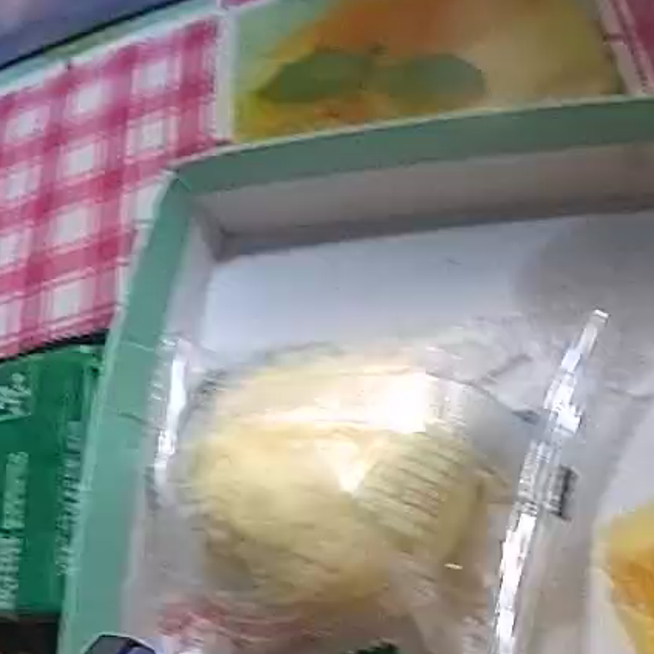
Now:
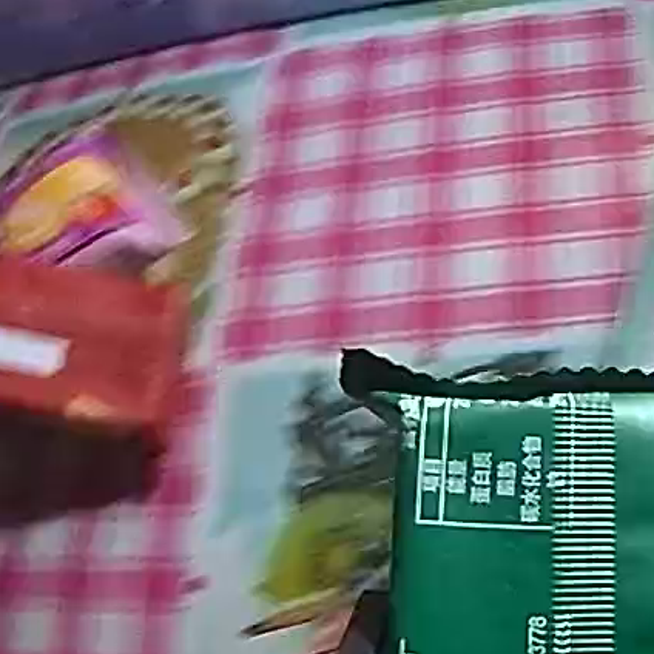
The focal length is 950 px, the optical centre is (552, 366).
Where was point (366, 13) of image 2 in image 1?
[7, 69]
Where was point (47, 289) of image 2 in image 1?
out of view
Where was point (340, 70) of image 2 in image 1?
out of view
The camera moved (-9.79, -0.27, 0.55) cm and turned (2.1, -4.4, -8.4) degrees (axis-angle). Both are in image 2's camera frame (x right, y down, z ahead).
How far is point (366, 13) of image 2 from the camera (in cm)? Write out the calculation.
Match in image 1: (7, 69)
Lens distortion: too large to triangulate
Depth ≈ 31.6 cm
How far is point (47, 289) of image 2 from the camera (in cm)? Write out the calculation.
Match in image 1: out of view, so can't triangulate
Depth ≈ 22.4 cm
